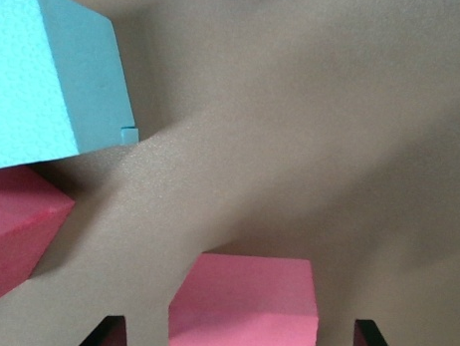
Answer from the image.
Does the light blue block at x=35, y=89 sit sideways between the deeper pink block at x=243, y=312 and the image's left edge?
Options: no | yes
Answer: yes
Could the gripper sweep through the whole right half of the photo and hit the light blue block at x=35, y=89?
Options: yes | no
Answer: no
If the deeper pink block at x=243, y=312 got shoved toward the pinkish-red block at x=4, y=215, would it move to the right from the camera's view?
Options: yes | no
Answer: no
